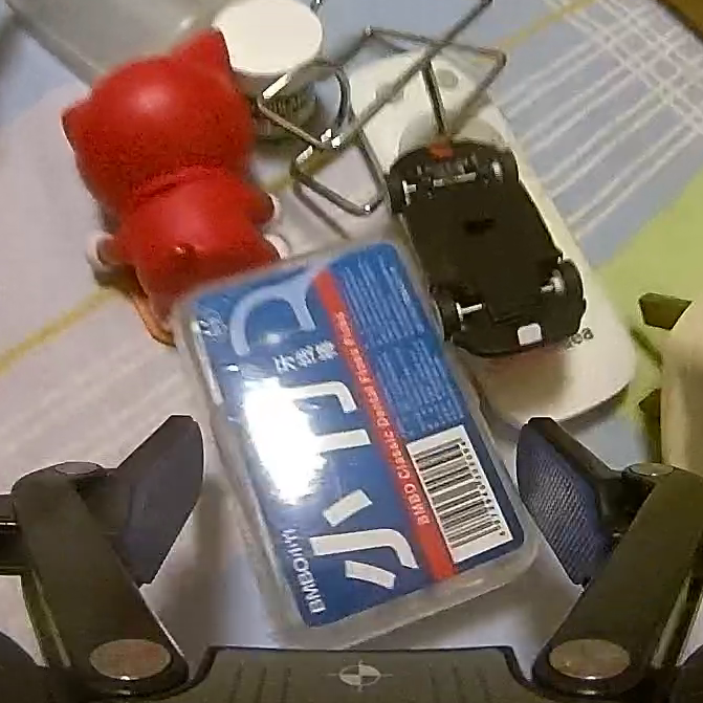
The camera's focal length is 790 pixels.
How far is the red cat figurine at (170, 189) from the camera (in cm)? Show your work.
Actual size ≈ 3.8 cm
Edge pixels: (102, 207), (248, 169)
Size in the image = √((248 − 102)² + (207 − 169)²) = 151 px
Depth = focal length × actual size / size in the image = 790 × 3.8 / 151 = 19.9 cm
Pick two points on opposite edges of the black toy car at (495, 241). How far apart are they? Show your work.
Actual size ≈ 3.1 cm
Edge pixels: (424, 273), (543, 221)
Size in the image = √((543 − 424)² + (273 − 221)²) = 130 px
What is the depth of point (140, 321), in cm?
19.7
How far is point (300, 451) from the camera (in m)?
0.153
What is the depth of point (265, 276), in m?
0.172
